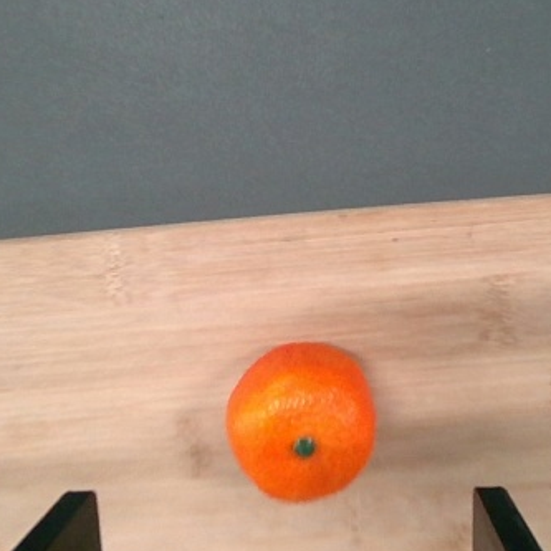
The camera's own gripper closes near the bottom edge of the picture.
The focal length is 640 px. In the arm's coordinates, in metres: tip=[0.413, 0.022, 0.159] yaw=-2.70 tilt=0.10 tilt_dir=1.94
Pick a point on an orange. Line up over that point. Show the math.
Orange: pixel (300, 422)
Going straight down, the gripper lands at: (306, 388)
Error right in the image ≈ -0.003 m
Error up in the image ≈ -0.013 m
Image right, in the arm's axes = (cos(yaw), sin(yaw)) = (cos(-2.70), sin(-2.70)) = (-0.904, -0.427)
Image up, in the arm's axes = (-sin(yaw), cos(yaw)) = (0.427, -0.904)
Move = error right · image right + error up · image up = -0.003 · (-0.904, -0.427) + (-0.013) · (0.427, -0.904) = (-0.003, 0.013) m
New position = tip + move = (0.413, 0.022) + (-0.003, 0.013) = (0.410, 0.035) m
Length of the move = √((-0.003)² + 0.013²) = 0.013 m
Lined up already (within 0.02 m)? 0.013 < 0.02, so yes
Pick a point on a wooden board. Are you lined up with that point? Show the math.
Wooden board: pixel (98, 348)
Going straight down, the gripper lands at: (306, 388)
Error right in the image ≈ -0.106 m
Error up in the image ≈ 0.006 m
Image right, in the arm's axes = (cos(yaw), sin(yaw)) = (cos(-2.70), sin(-2.70)) = (-0.904, -0.427)
Image up, in the arm's axes = (-sin(yaw), cos(yaw)) = (0.427, -0.904)
Move = error right · image right + error up · image up = -0.106 · (-0.904, -0.427) + 0.006 · (0.427, -0.904) = (0.098, 0.040) m
New position = tip + move = (0.413, 0.022) + (0.098, 0.040) = (0.511, 0.062) m
Length of the move = √(0.098² + 0.040²) = 0.106 m
Lined up (within 0.02 m)? 0.106 ≥ 0.02, so no
